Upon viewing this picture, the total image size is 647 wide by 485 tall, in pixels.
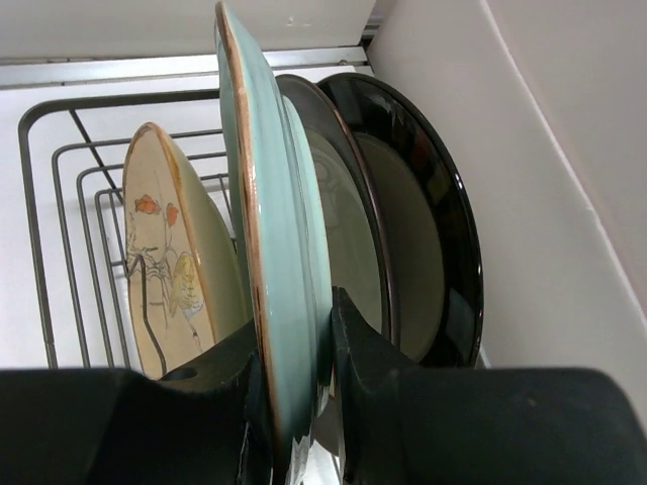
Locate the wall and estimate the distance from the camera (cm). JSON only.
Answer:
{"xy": [536, 202], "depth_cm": 35.4}

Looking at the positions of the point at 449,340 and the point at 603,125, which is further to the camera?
the point at 603,125

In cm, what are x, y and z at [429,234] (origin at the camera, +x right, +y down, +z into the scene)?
(5.2, -0.5, 19.9)

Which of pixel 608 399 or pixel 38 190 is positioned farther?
pixel 38 190

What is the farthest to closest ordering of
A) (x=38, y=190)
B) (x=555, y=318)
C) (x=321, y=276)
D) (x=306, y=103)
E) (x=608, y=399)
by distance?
(x=555, y=318) → (x=38, y=190) → (x=306, y=103) → (x=321, y=276) → (x=608, y=399)

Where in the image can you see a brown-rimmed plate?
[344,232]

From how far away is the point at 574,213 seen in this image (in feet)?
1.065

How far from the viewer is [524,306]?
0.390 metres

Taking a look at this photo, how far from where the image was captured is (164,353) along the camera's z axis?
259 millimetres

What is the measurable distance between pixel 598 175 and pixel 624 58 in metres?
0.081

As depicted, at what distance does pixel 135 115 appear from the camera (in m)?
0.373

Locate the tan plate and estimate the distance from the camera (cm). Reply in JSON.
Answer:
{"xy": [173, 274], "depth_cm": 23.5}

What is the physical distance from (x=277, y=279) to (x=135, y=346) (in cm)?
26.6

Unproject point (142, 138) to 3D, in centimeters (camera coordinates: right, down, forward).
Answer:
(-9.9, -5.7, 21.3)

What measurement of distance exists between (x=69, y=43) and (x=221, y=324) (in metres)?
0.371

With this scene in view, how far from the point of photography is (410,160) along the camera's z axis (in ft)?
0.648

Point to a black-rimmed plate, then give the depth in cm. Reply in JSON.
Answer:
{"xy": [435, 223], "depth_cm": 19.4}

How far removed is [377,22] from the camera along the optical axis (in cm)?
48.1

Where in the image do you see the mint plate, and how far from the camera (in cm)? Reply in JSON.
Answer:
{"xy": [278, 232], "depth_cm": 9.5}

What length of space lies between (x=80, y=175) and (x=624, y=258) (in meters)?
0.412

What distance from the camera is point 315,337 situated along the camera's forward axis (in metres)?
0.106

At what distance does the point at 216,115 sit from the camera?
397mm
